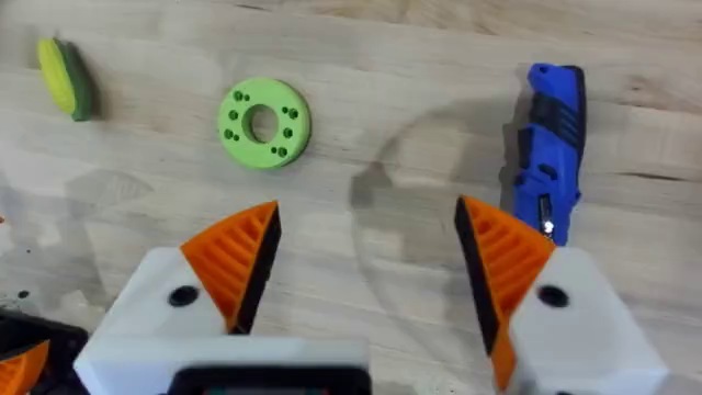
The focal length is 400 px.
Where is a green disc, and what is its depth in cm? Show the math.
Position in the image: (257, 92)
Edges: (218, 123), (309, 123)
Span in the image = 309 − 218 = 91 px
Real span ≈ 9.2 cm
Depth = focal length × real span ÷ span in the image = 400 × 9.2 ÷ 91 = 40.4 cm
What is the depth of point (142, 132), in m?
0.433
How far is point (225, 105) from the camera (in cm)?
39.6
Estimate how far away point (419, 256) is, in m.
0.404
